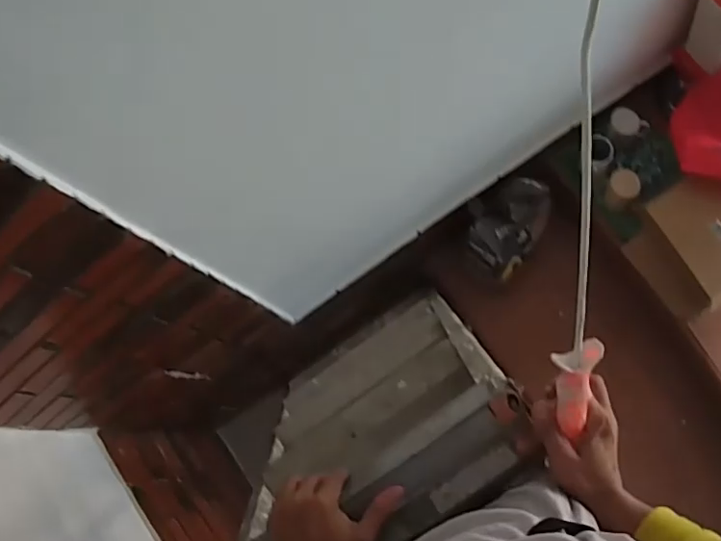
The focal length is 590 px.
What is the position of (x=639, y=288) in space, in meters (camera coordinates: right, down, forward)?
(0.730, 0.034, 1.427)

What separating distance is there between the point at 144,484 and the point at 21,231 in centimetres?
84.7

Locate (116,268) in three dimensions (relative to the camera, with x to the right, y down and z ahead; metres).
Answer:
(-0.345, -0.008, 0.790)

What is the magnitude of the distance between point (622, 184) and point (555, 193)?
0.178 meters

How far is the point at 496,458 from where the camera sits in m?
0.534

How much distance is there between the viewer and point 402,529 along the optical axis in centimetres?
54.1

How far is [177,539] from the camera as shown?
117.7 cm

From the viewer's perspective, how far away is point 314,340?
6.014ft

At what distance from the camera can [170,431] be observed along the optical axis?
1.519 meters

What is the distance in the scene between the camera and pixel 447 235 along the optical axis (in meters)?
1.446

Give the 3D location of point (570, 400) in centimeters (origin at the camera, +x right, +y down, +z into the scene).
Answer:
(18.3, 11.1, 48.2)

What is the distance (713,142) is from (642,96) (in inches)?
12.73

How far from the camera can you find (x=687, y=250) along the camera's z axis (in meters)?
1.143

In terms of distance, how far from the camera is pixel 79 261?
716 millimetres

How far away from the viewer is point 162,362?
115.5 centimetres
